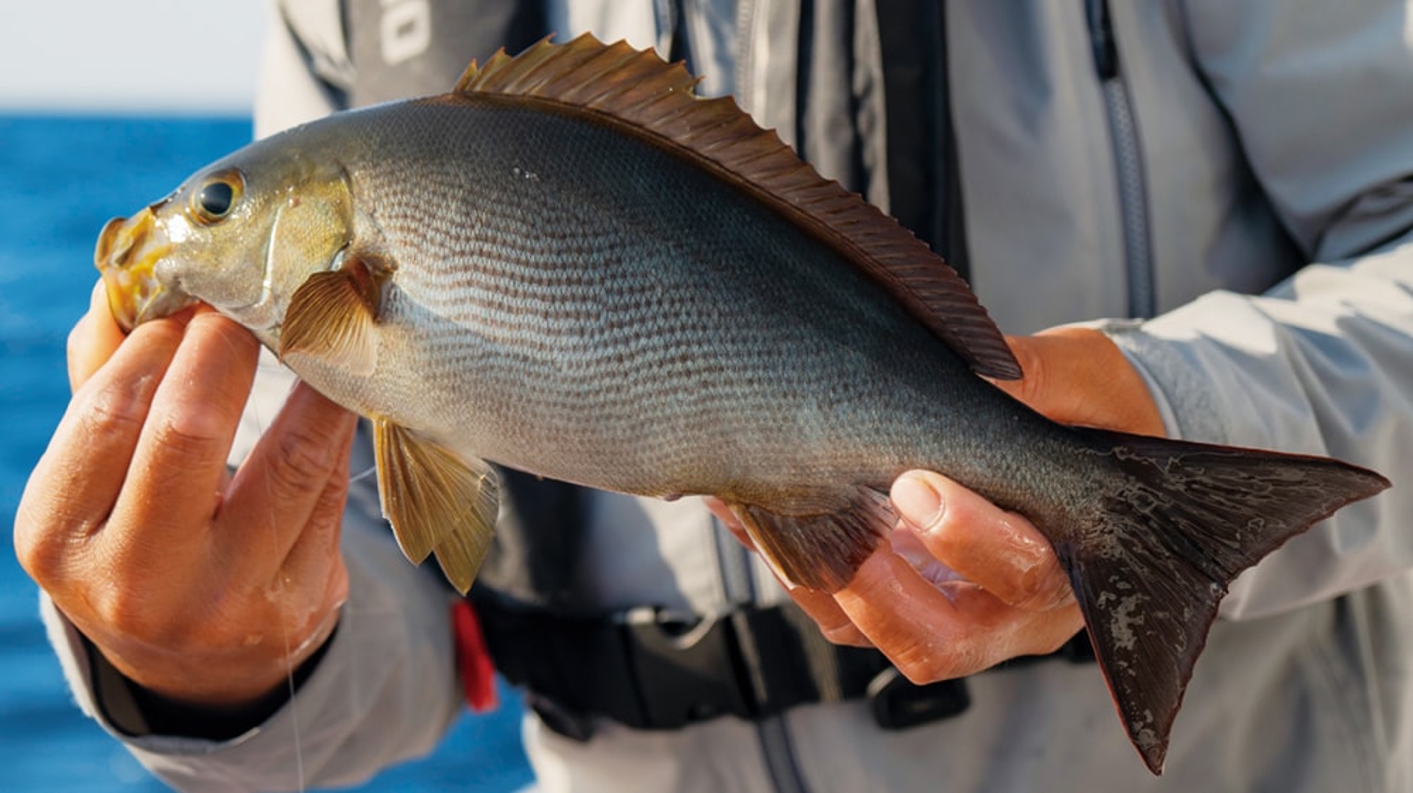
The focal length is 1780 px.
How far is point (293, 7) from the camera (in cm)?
67.3
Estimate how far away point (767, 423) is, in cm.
44.5
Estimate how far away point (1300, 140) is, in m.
0.57
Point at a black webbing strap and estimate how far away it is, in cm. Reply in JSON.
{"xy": [694, 667], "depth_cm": 59.2}
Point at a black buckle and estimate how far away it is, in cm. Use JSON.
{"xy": [686, 667], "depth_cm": 59.3}
